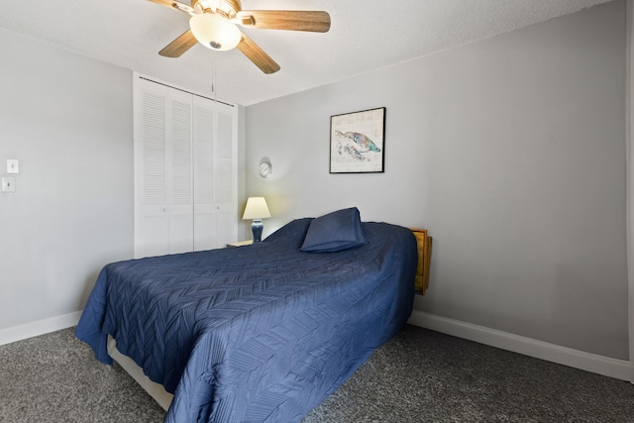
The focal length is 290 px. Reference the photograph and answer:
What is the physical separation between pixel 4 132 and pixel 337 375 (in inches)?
118

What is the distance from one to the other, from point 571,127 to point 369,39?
1571 millimetres

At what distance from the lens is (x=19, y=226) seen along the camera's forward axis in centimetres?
231

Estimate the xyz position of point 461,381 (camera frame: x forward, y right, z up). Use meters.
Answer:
(1.78, 0.88, -1.05)

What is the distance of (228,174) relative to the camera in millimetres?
3830

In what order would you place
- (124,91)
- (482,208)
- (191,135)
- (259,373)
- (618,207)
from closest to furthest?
(259,373) < (618,207) < (482,208) < (124,91) < (191,135)

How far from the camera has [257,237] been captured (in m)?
3.43

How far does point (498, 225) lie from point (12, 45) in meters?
4.02

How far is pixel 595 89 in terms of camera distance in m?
1.91

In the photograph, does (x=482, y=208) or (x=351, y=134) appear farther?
(x=351, y=134)

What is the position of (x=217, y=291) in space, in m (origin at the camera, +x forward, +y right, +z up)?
(1.42, -0.49, -0.39)

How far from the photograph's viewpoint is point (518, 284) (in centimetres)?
217

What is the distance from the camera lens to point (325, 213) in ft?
10.5

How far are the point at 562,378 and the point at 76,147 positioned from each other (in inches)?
161

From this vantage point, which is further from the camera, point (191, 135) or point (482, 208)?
point (191, 135)

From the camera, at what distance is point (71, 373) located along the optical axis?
1.81 metres

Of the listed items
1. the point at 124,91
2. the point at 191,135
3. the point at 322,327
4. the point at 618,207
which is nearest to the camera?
the point at 322,327

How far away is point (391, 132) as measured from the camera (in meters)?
2.75

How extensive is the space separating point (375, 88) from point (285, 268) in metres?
1.99

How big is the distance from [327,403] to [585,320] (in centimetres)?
181

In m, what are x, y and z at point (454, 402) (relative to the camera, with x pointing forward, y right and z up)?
(1.60, 0.76, -1.05)

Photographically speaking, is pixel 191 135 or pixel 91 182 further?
pixel 191 135

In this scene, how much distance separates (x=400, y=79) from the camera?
2688 mm
